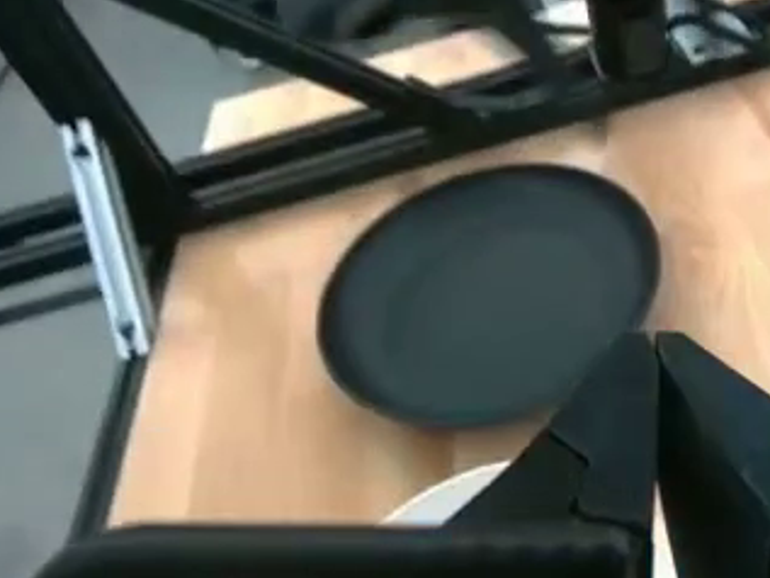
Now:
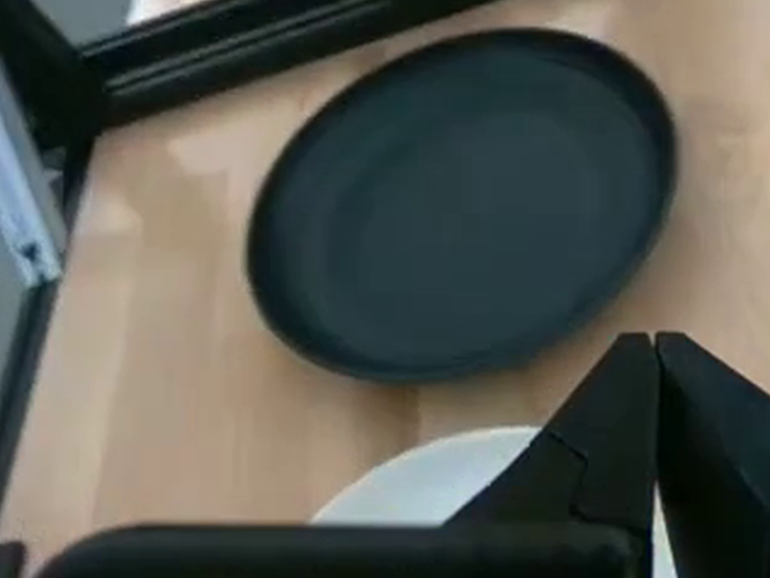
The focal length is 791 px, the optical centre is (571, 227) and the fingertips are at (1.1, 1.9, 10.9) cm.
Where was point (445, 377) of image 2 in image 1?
[476, 424]
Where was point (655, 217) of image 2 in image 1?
[642, 307]
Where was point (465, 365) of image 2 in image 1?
[491, 415]
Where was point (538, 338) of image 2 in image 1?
[548, 398]
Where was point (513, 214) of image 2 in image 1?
[530, 306]
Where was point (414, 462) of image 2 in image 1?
[442, 491]
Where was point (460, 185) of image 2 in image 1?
[488, 283]
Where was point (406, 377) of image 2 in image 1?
[446, 423]
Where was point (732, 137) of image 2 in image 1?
[702, 249]
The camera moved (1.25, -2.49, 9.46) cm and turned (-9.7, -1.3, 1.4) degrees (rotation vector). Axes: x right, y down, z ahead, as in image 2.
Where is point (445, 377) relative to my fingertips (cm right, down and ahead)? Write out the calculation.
In image 1: (476, 424)
Lens distortion: small
With the camera's turn undone = (476, 424) rotated by (9.7, 1.3, -1.4) degrees = (500, 288)
Shift in y = 288 − 377 = -89 px
Pixels from centre = 288 − 227 = 61 px
Depth = (focal length × move down − pixels from centre × move ahead) / shift = (791 × (-2.49) − 61 × 9.46) / (-89) = (-1969.59 − 577.06) / (-89) = -2546.65 / (-89) = 28.6 cm
Right of the camera = (x − centre x) × depth / focal length = (445 − 571) × 28.6 / 791 = -4.6 cm
Down from the camera = (y − centre y) × depth / focal length = (377 − 227) × 28.6 / 791 = 5.4 cm
Offset = (right, down, depth) − fingertips = (-4.6, 5.4, 28.6) − (1.1, 1.9, 10.9) = (-5.7, 3.5, 17.7) cm
Would the fingertips close on that exact spot? no
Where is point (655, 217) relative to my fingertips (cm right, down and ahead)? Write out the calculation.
In image 1: (642, 307)
Lens distortion: small
With the camera's turn undone = (642, 307) rotated by (9.7, 1.3, -1.4) degrees = (660, 171)
Shift in y = 171 − 217 = -46 px
Pixels from centre = 171 − 227 = -56 px
Depth = (focal length × move down − pixels from centre × move ahead) / shift = (791 × (-2.49) − (-56) × 9.46) / (-46) = (-1969.59 − (-529.76)) / (-46) = -1439.83 / (-46) = 31.3 cm
Right of the camera = (x − centre x) × depth / focal length = (655 − 571) × 31.3 / 791 = 3.3 cm
Down from the camera = (y − centre y) × depth / focal length = (217 − 227) × 31.3 / 791 = -0.4 cm
Offset = (right, down, depth) − fingertips = (3.3, -0.4, 31.3) − (1.1, 1.9, 10.9) = (2.2, -2.3, 20.4) cm
Would the fingertips close on that exact spot? no
